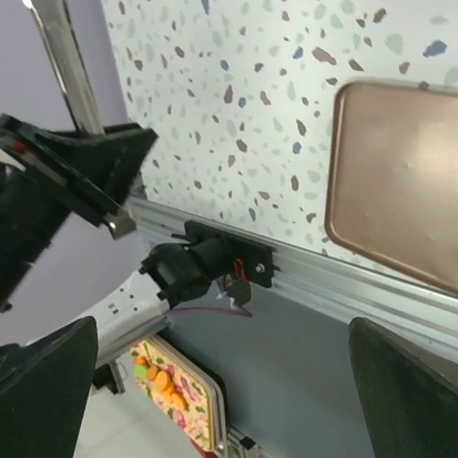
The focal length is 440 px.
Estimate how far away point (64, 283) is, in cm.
85.8
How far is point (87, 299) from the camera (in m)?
0.903
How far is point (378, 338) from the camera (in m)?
0.121
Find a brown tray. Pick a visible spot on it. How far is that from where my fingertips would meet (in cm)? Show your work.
Where the fingertips would meet: pixel (222, 325), depth ≈ 14.9 cm
Brown tray: pixel (428, 163), depth ≈ 41.1 cm
Forward = object depth - fingertip depth = 41.1 - 14.9 = 26.2 cm
Right of the fingertips ≈ 19.3 cm
Down from the fingertips ≈ -12.2 cm
Distance = √(forward² + right² + down²) = √(26.2² + 19.3² + (-12.2)²) = 34.8 cm
